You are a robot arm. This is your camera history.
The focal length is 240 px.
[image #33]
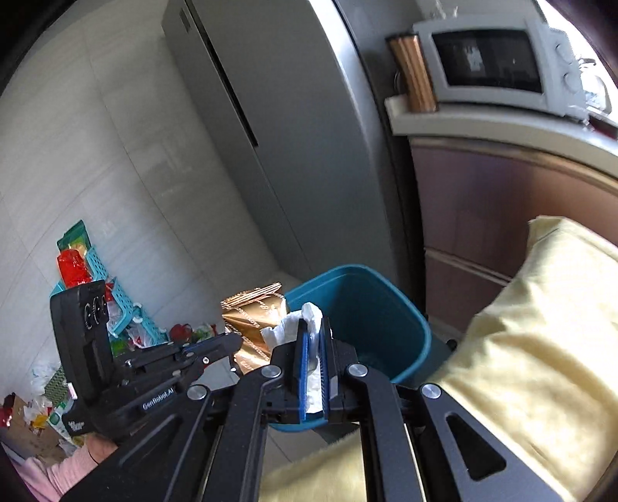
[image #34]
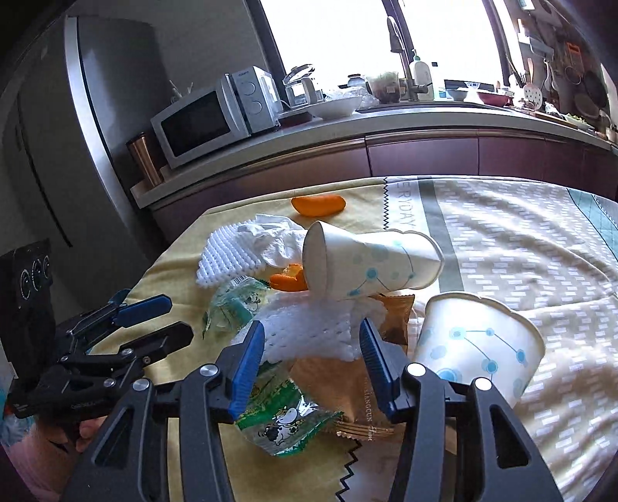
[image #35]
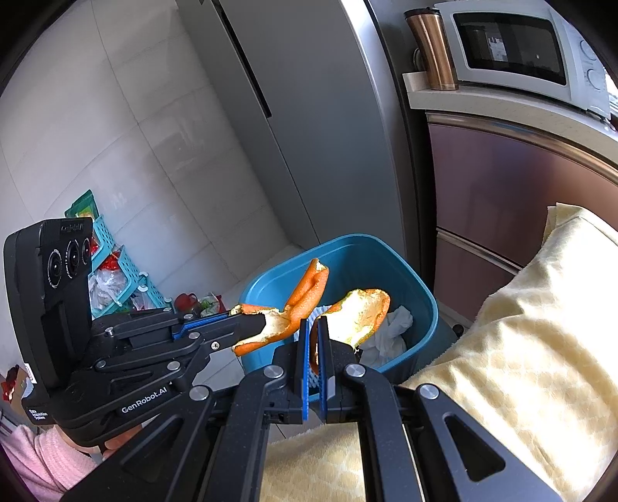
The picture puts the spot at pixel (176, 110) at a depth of eight hundred twenty-seven millimetres.
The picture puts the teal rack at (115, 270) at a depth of eight hundred one millimetres.
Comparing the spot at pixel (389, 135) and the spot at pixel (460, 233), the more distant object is the spot at pixel (460, 233).
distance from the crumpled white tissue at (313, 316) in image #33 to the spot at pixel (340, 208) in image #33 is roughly five hundred eighty-two millimetres
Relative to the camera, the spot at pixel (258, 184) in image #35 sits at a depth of one thousand two hundred forty-eight millimetres.
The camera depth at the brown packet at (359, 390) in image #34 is one hundred twenty-one millimetres.
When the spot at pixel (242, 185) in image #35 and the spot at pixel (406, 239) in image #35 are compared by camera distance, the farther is the spot at pixel (242, 185) in image #35.
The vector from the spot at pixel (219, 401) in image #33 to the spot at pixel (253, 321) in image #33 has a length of one hundred thirty-five millimetres.
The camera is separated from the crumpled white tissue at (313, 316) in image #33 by one hundred seventeen millimetres.
